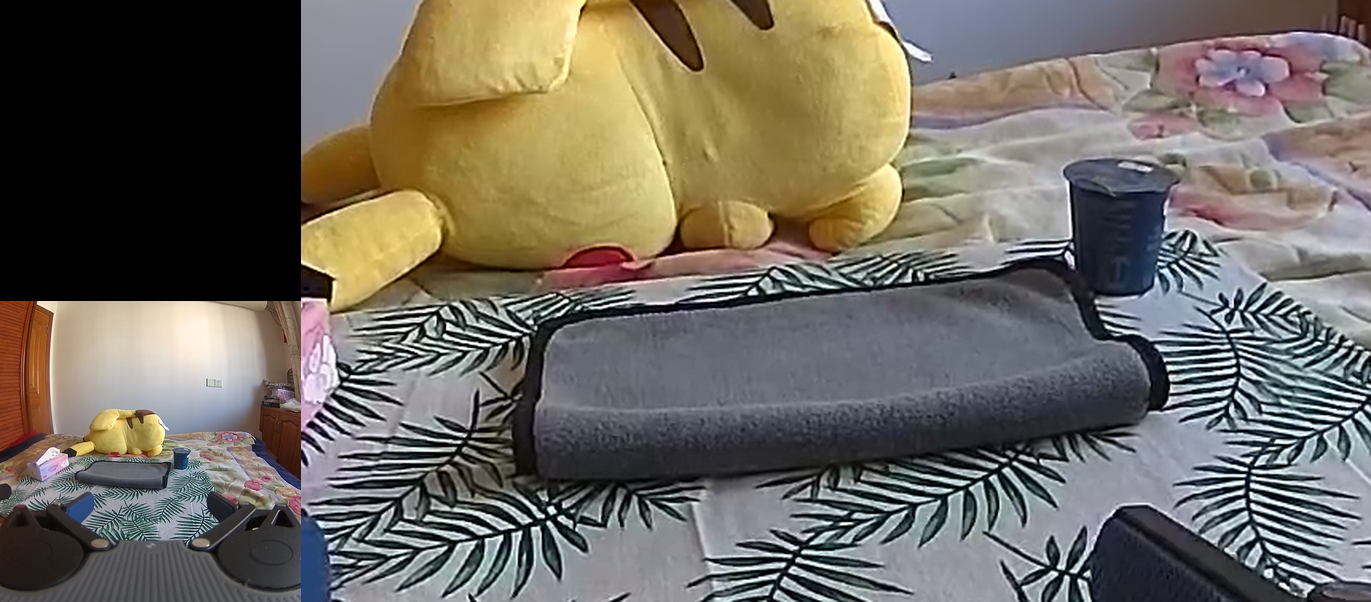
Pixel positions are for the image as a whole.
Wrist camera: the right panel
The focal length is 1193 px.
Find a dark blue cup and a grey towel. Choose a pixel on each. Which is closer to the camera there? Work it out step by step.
Dark blue cup: pixel (1116, 227), depth ≈ 64.4 cm
Grey towel: pixel (834, 374), depth ≈ 55.8 cm
Compare the depths: 55.8 < 64.4
Closer to the camera: grey towel
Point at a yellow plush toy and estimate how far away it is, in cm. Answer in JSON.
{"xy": [644, 128], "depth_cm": 80.2}
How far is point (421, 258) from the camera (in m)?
0.762
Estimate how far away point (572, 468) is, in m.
0.490
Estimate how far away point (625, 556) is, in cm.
44.3
